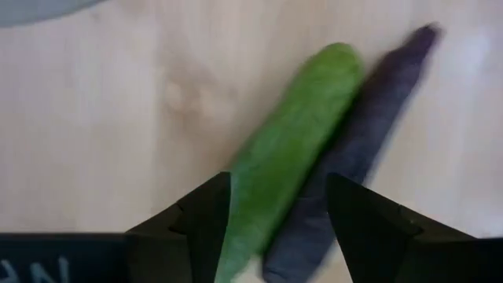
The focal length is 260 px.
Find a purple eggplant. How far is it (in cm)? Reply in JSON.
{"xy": [302, 240], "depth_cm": 14.2}
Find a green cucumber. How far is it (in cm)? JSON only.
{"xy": [277, 156], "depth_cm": 13.3}
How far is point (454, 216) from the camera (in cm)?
17.7
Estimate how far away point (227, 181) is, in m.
0.099
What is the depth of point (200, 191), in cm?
8.6
